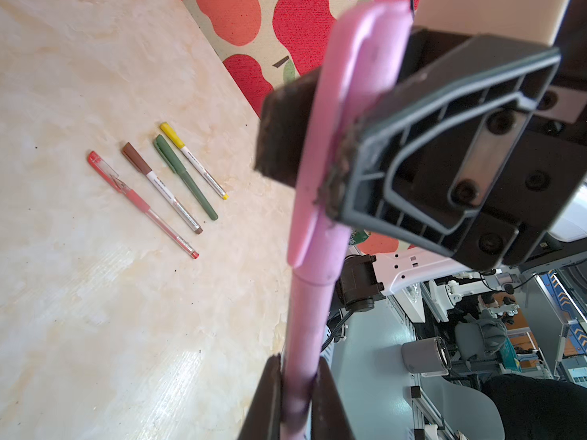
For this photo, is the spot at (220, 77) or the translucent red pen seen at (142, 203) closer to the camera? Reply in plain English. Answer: I'd say the translucent red pen seen at (142, 203).
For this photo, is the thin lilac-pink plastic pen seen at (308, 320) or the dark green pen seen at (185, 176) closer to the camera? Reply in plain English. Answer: I'd say the thin lilac-pink plastic pen.
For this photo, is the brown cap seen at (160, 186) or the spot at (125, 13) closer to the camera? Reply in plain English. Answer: I'd say the brown cap seen at (160, 186).
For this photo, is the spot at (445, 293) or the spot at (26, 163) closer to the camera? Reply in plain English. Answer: I'd say the spot at (26, 163).
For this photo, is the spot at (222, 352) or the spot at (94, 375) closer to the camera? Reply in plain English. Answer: I'd say the spot at (94, 375).
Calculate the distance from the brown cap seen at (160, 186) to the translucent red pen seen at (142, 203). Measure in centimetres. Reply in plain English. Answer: My estimate is 3.7 cm.
